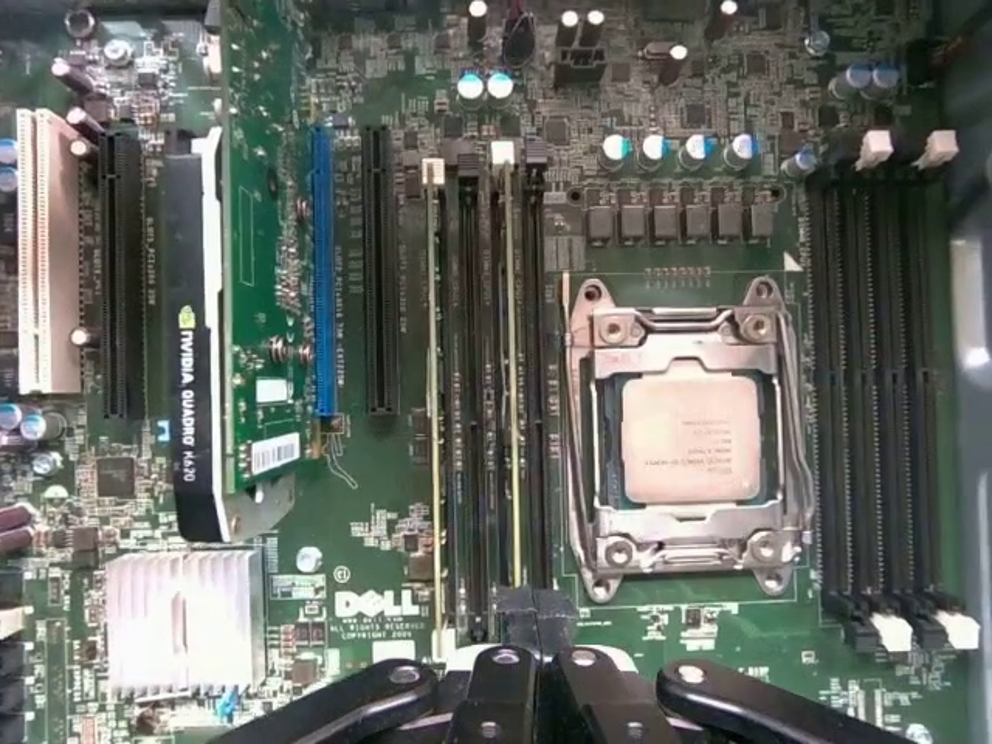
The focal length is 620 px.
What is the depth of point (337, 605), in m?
0.20
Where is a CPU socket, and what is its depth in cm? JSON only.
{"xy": [690, 479], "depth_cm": 19.3}
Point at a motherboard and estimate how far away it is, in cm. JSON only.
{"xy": [566, 303], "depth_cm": 19.5}
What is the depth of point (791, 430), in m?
0.20
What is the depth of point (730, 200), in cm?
20.2
